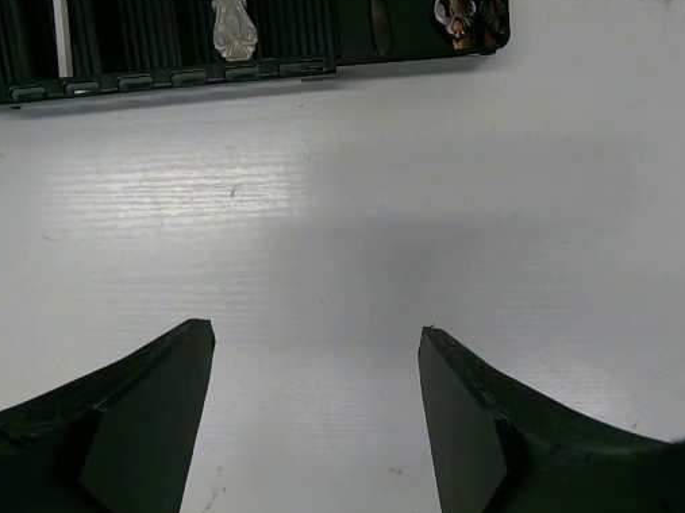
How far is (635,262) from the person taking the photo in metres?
0.340

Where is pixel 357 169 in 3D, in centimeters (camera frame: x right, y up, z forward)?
(0.9, 5.3, 32.5)

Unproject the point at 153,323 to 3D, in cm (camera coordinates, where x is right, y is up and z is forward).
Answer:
(-11.9, -4.2, 33.1)

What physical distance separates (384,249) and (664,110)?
0.627 feet

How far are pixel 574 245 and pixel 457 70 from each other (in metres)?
0.131

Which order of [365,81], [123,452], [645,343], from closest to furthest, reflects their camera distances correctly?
[123,452] < [365,81] < [645,343]

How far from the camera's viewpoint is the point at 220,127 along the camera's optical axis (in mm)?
318

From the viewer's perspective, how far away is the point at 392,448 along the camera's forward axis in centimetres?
34.9

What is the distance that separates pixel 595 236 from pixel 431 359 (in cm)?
25.3

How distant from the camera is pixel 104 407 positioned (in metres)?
0.084

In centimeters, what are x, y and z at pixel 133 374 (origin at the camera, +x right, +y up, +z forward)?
(-4.0, -2.3, 10.0)

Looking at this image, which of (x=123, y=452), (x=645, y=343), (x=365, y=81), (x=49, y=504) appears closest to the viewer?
(x=49, y=504)

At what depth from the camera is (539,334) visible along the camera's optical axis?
34.3cm

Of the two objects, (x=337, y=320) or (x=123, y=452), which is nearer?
(x=123, y=452)

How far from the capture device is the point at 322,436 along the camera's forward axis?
0.345 metres

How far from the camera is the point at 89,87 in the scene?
26.6 cm

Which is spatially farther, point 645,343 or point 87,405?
point 645,343

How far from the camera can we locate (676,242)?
34.0 cm

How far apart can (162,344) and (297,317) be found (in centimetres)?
21.5

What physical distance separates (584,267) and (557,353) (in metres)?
0.058

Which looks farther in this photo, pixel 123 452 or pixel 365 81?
pixel 365 81

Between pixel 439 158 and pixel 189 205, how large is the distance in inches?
6.09

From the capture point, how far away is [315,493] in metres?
0.350
